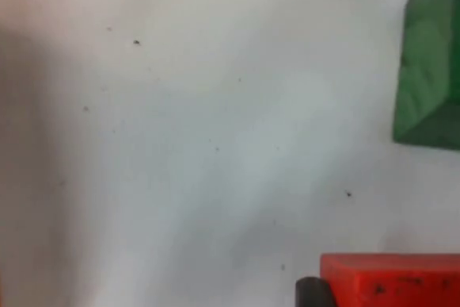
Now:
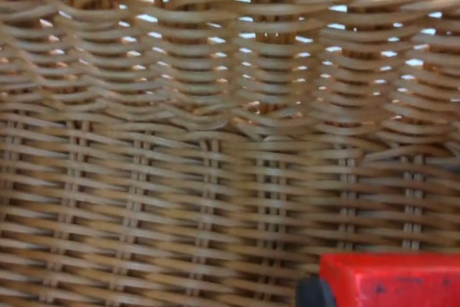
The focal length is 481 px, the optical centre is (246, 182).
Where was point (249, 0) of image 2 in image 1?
out of view
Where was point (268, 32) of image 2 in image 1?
out of view
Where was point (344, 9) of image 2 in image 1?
out of view
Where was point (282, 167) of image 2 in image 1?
out of view
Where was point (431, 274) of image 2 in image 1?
moved
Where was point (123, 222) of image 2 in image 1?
out of view
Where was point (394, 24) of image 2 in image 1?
out of view
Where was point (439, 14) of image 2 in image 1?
out of view
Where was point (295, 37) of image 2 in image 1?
out of view
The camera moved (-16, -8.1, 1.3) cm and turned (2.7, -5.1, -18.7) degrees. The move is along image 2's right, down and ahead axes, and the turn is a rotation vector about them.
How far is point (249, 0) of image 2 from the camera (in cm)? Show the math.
Match in image 1: out of view, so can't triangulate
Estimated depth ≈ 12.7 cm
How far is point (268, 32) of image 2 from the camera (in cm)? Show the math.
Match in image 1: out of view, so can't triangulate
Estimated depth ≈ 13.3 cm
